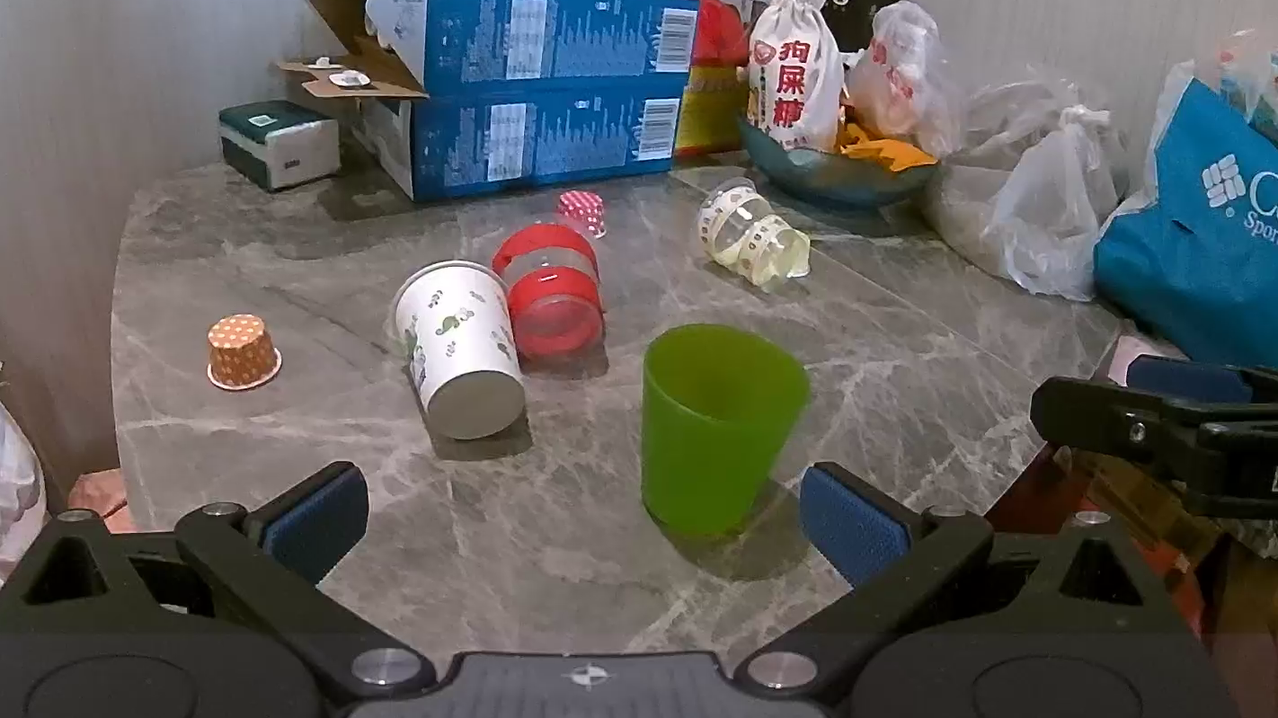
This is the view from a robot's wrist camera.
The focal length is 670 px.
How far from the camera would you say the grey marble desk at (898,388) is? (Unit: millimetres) About 419 mm.
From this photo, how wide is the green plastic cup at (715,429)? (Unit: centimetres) Looks like 6.3 cm.
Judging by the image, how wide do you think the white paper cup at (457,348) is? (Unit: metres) I'd say 0.056 m.
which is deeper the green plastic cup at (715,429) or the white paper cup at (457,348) The white paper cup is farther.
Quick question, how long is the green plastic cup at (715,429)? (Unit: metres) It comes to about 0.102 m.
